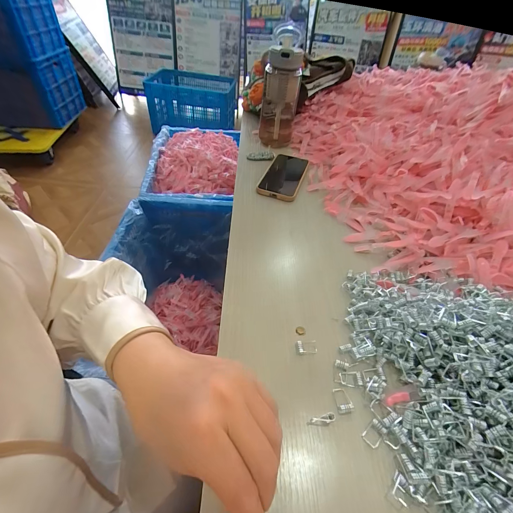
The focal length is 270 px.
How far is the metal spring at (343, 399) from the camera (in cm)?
26.6
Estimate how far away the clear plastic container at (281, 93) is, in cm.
60.8
